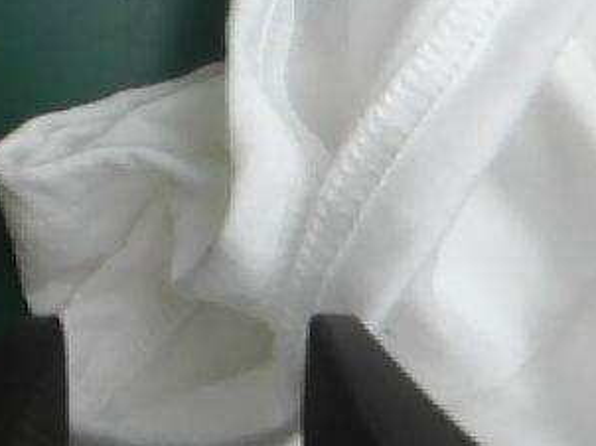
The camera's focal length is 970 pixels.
<question>I'd like to know which is nearer the camera: the point at (137, 192) or the point at (413, 409).</question>
<answer>The point at (413, 409)</answer>
<question>Locate a stitched hem with one point.</question>
<answer>(431, 81)</answer>
<question>What distance is there between the point at (456, 36) and the point at (152, 12)? I need it in mm.</question>
<answer>Approximately 64 mm</answer>
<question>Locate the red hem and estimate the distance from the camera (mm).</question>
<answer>No red hem visible</answer>
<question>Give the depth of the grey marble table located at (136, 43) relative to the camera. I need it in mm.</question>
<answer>Not found</answer>
